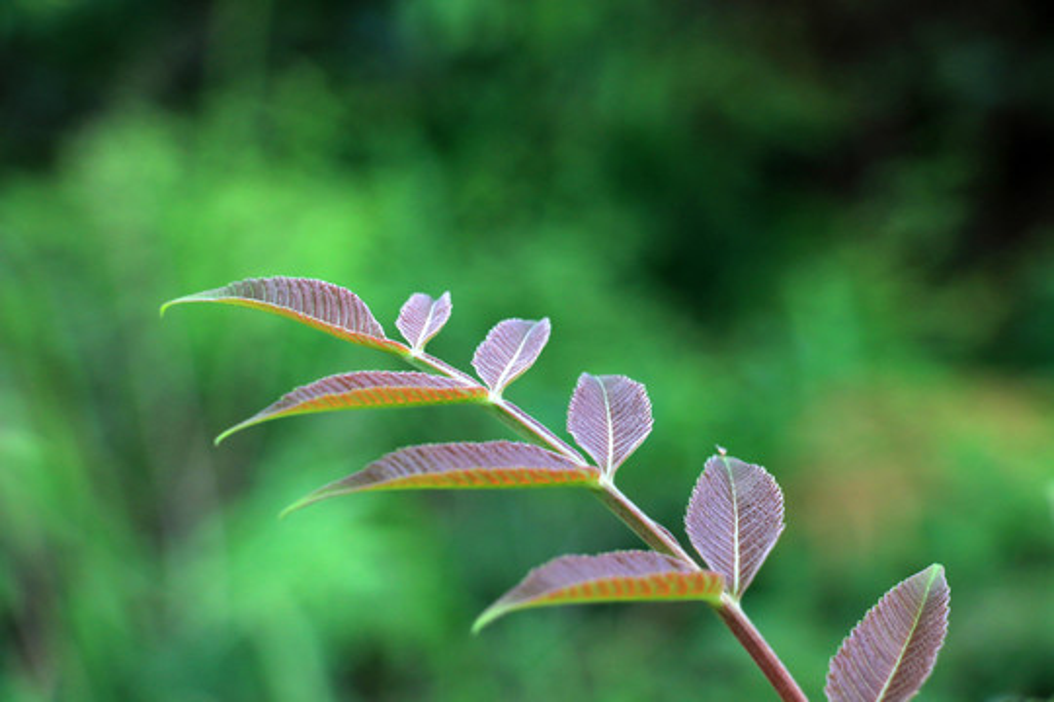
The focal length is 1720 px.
[request] If I drew a straight line from the purple leaflet seen at [459, 468] to the surface at [604, 570], how long would it be (cm)?
[reply] 3.2 cm.
[request] How far is the surface at [604, 570] from me, looking through this camera (cm)?
[reply] 26.4 cm.
[request] camera to the purple leaflet seen at [459, 468] distance pls
(Unit: cm)
[reply] 28.1 cm.
[request] what is distance between the surface at [270, 293] and the surface at [467, 476]
(Unit: cm)
[reply] 5.9 cm.
[request] Say the depth of the surface at [477, 459]. (Unit: cm)
[reply] 28.7 cm.
